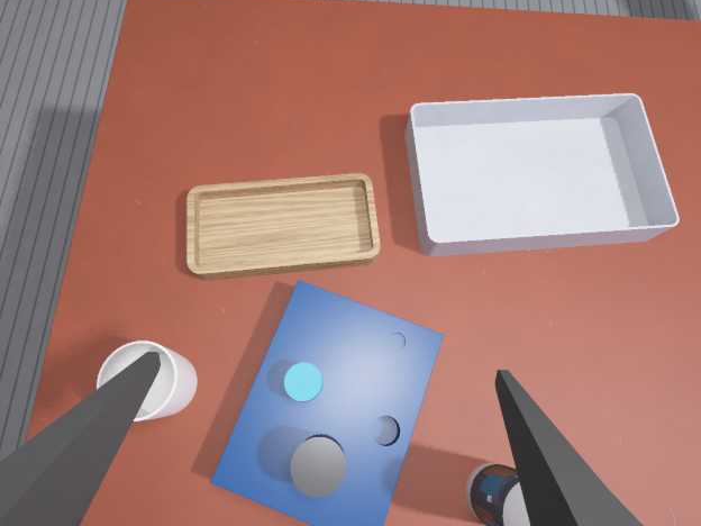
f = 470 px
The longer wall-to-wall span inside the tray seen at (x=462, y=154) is 24.5 centimeters.
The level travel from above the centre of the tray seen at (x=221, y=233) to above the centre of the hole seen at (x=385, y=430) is 21.4 centimeters.
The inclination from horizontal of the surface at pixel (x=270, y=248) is 0 deg.
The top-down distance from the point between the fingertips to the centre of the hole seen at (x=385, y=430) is 5.4 centimeters.
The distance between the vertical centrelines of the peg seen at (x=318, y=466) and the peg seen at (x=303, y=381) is 6.3 centimeters.
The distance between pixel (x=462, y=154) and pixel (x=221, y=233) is 27.0 centimeters.
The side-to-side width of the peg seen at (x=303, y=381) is 3.0 centimeters.
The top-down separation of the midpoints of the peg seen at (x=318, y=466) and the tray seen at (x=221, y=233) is 21.8 centimeters.
